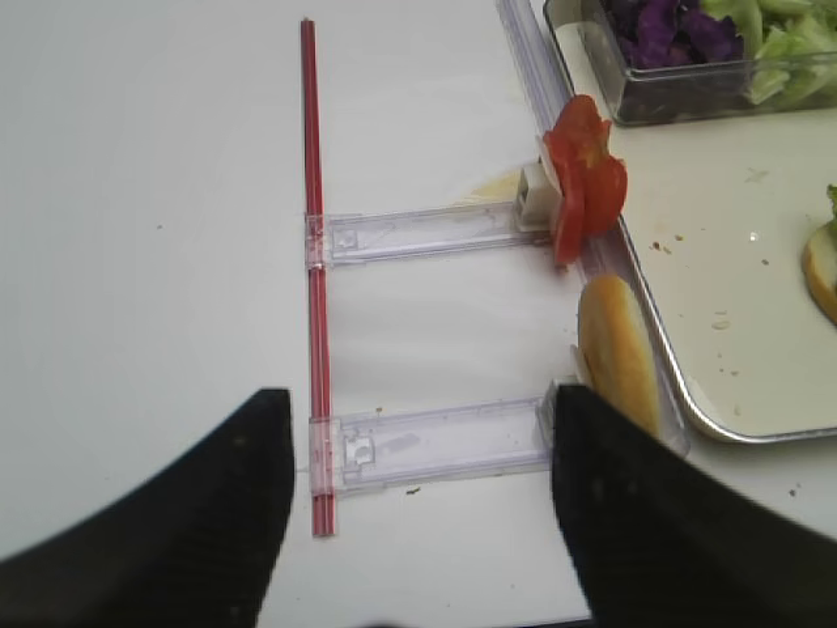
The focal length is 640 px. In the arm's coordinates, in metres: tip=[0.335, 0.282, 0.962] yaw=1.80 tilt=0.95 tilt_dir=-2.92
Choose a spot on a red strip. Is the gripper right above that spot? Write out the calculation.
Red strip: at (323, 513)
Spot straight below the gripper: (418, 591)
Gap right in the picture ≈ -0.045 m
Gap up in the picture ≈ 0.035 m
Picture right, in the arm's axes = (cos(yaw), sin(yaw)) = (cos(1.80), sin(1.80)) = (-0.227, 0.974)
Picture up, in the arm's axes = (-sin(yaw), cos(yaw)) = (-0.974, -0.227)
Move = gap right × picture right + gap up × picture up = -0.045 × (-0.227, 0.974) + 0.035 × (-0.974, -0.227) = (-0.024, -0.052) m
Target = tip + move = (0.335, 0.282) + (-0.024, -0.052) = (0.311, 0.230) m
Distance to move = √((-0.024)² + (-0.052)²) = 0.057 m
Lined up (within 0.02 m)? 0.057 ≥ 0.02, so no
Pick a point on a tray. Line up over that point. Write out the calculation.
Tray: at (725, 206)
Spot straight below the gripper: (418, 591)
Gap right in the picture ≈ 0.198 m
Gap up in the picture ≈ 0.218 m
Picture right, in the arm's axes = (cos(yaw), sin(yaw)) = (cos(1.80), sin(1.80)) = (-0.227, 0.974)
Picture up, in the arm's axes = (-sin(yaw), cos(yaw)) = (-0.974, -0.227)
Move = gap right × picture right + gap up × picture up = 0.198 × (-0.227, 0.974) + 0.218 × (-0.974, -0.227) = (-0.257, 0.143) m
Target = tip + move = (0.335, 0.282) + (-0.257, 0.143) = (0.078, 0.425) m
Distance to move = √((-0.257)² + 0.143²) = 0.294 m
Lined up before moving (within 0.02 m)? 0.294 ≥ 0.02, so no
